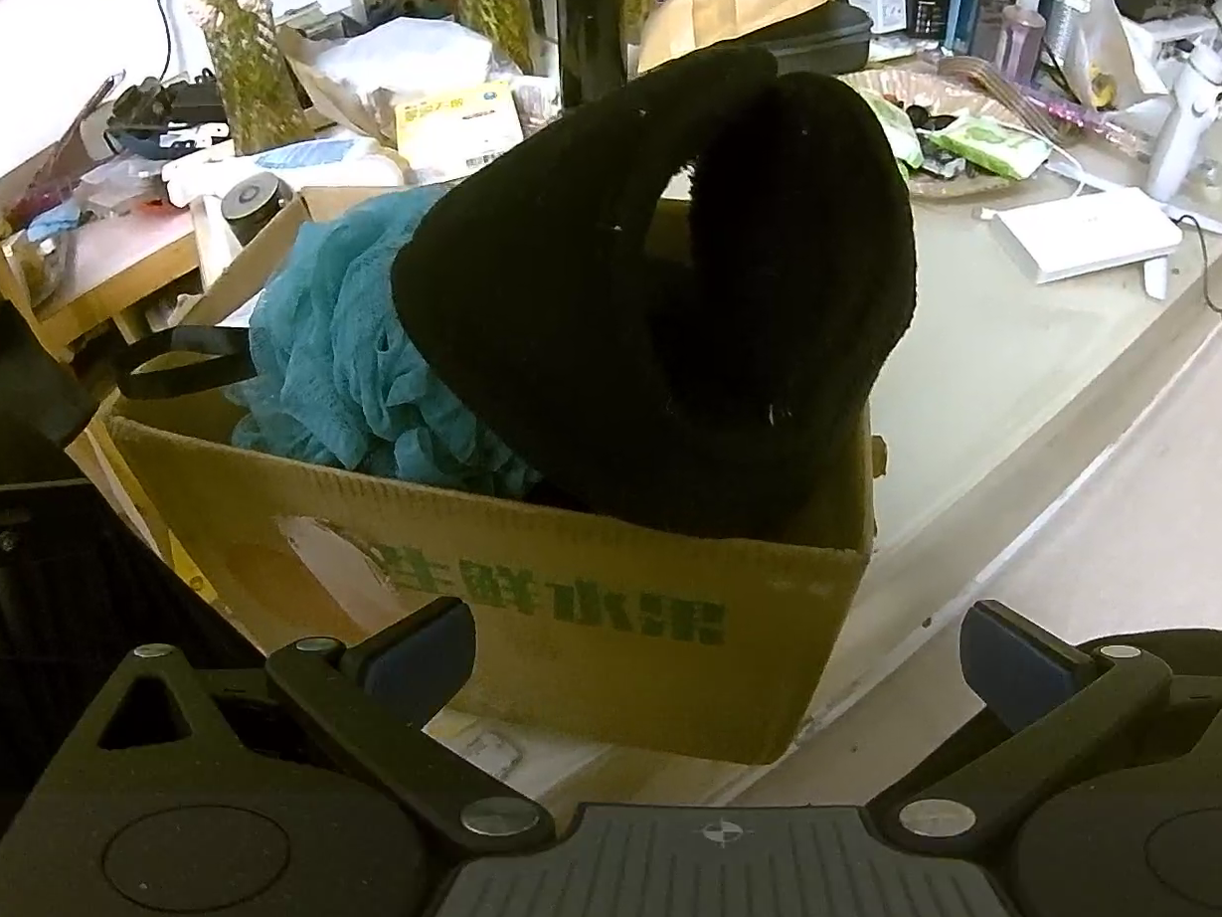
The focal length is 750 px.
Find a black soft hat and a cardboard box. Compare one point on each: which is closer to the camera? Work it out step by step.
Black soft hat: pixel (595, 369), depth: about 14.8 cm
Cardboard box: pixel (611, 630), depth: about 22.0 cm
Comparison: 14.8 < 22.0
Closer: black soft hat
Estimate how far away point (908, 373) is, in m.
0.48
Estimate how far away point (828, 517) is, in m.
0.20
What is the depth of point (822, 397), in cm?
17.6
